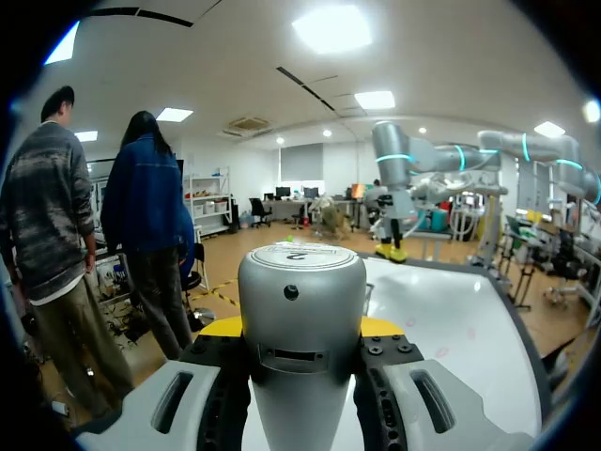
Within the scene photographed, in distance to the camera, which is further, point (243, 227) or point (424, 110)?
point (243, 227)

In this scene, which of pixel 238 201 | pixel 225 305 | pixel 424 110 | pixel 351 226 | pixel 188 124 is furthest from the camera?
pixel 238 201

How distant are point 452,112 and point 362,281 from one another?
4.14 meters

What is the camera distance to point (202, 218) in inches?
172.10

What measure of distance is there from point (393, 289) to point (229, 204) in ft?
16.43

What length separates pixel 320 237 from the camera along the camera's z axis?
435.2cm

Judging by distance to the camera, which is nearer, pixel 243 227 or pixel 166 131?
pixel 166 131

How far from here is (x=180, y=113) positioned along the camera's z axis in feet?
8.40

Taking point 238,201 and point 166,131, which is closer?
point 166,131

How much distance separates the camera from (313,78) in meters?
2.12

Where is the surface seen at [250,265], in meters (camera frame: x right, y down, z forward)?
(-0.020, 0.012, 0.069)

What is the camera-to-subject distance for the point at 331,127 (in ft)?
13.51

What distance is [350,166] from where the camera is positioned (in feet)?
16.24

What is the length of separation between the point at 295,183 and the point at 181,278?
4.80 metres

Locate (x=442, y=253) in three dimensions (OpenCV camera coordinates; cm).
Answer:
(245.3, 36.7, 293.7)

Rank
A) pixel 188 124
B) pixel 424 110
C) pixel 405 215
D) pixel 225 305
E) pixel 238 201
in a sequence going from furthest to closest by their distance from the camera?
pixel 238 201 > pixel 188 124 > pixel 424 110 > pixel 225 305 > pixel 405 215

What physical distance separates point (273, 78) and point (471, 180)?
2616mm

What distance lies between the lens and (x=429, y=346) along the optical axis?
288 mm

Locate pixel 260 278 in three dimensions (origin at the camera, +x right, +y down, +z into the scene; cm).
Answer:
(-1.5, 1.5, 6.5)

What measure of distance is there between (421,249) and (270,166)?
15.308 feet

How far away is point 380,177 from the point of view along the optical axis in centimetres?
53.6

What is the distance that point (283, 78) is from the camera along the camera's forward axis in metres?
2.10

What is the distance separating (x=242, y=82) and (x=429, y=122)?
347.3 cm
